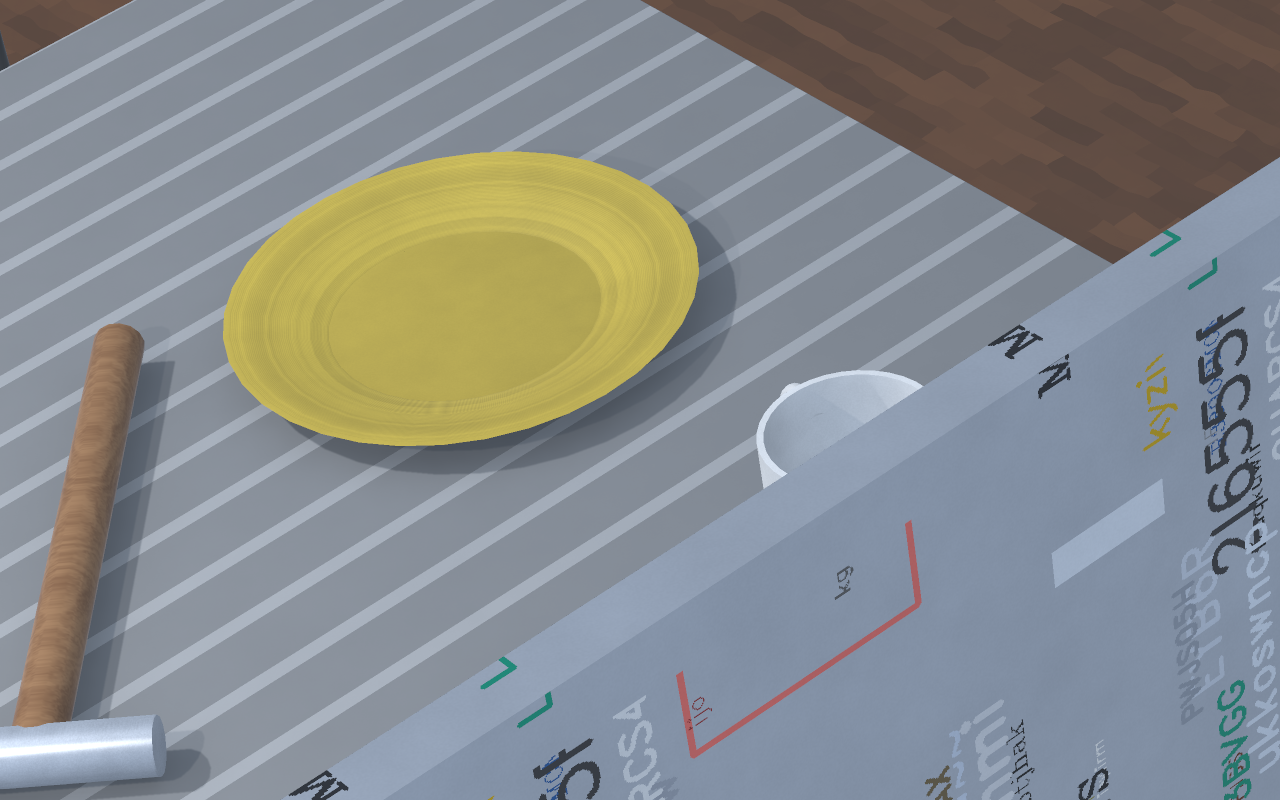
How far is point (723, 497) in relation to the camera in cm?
195.2

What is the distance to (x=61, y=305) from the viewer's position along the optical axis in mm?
2139

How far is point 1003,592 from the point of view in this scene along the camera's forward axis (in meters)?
1.222

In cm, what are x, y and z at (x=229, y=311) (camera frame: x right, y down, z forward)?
(-20.0, -4.3, 208.6)

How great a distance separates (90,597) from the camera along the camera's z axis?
1932 millimetres

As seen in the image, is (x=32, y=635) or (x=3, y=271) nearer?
(x=32, y=635)

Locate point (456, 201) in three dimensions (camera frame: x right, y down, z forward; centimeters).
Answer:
(-9.2, -10.0, 214.5)

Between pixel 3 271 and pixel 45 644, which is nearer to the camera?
pixel 45 644

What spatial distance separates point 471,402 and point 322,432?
7.3 cm

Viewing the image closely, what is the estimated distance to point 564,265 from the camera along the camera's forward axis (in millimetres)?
2101

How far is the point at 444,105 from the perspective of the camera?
2233 millimetres

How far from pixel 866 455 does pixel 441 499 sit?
2.695ft

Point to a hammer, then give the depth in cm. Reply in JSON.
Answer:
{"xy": [71, 598], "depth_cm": 192.1}

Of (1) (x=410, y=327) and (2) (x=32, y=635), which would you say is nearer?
(2) (x=32, y=635)

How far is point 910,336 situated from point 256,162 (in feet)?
1.275

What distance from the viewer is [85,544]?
6.399ft

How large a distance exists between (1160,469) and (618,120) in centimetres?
98.2

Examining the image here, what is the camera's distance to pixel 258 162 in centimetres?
221.5
